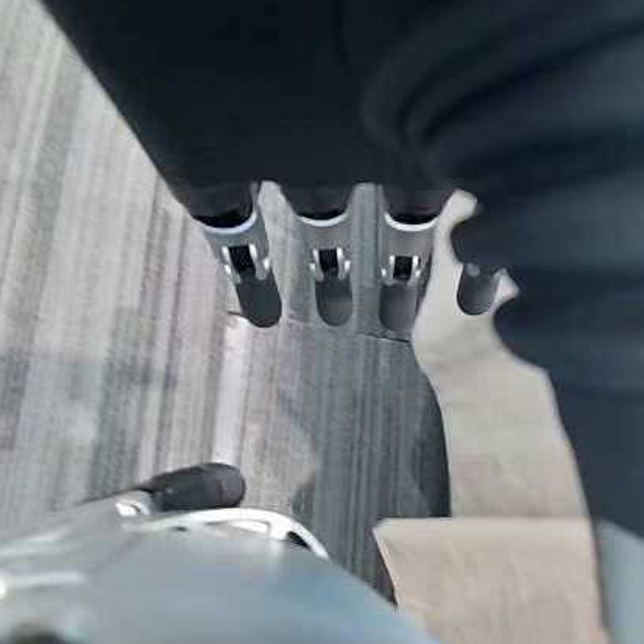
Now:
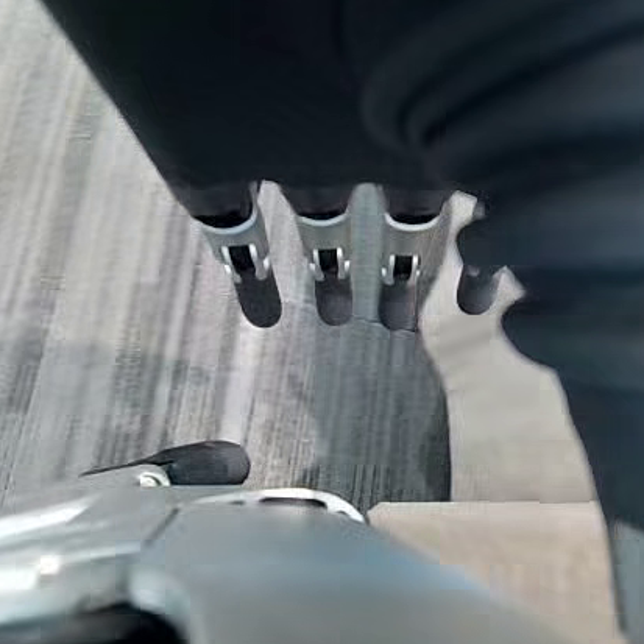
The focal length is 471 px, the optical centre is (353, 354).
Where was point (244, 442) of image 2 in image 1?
[237, 462]
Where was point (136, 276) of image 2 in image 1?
[116, 303]
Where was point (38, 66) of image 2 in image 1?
[0, 86]
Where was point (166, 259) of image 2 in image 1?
[147, 282]
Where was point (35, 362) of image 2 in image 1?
[17, 397]
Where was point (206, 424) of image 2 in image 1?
[198, 448]
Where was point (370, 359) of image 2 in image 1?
[358, 371]
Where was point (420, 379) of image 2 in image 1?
[409, 387]
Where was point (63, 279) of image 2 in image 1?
[41, 309]
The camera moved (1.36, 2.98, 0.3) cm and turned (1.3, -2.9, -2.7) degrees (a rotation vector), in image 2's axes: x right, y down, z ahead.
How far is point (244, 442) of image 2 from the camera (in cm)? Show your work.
Match in image 1: (237, 462)
Lens distortion: small
With the camera's turn undone = (237, 462) rotated by (-1.3, 2.9, 2.7) degrees = (256, 467)
Shift in y = 467 - 442 = 25 px
Pixels from centre = 467 - 354 = 113 px
Depth = (focal length × move down - pixels from centre × move ahead) / shift = (471 × 2.98 - 113 × 0.3) / 25 = (1403.58 - 33.9) / 25 = 1369.68 / 25 = 54.8 cm
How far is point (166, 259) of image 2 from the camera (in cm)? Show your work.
Match in image 1: (147, 282)
Lens distortion: small
With the camera's turn undone = (147, 282) rotated by (-1.3, 2.9, 2.7) degrees = (179, 285)
Shift in y = 285 - 259 = 26 px
Pixels from centre = 285 - 354 = -69 px
Depth = (focal length × move down - pixels from centre × move ahead) / shift = (471 × 2.98 - (-69) × 0.3) / 26 = (1403.58 - (-20.7)) / 26 = 1424.28 / 26 = 54.8 cm
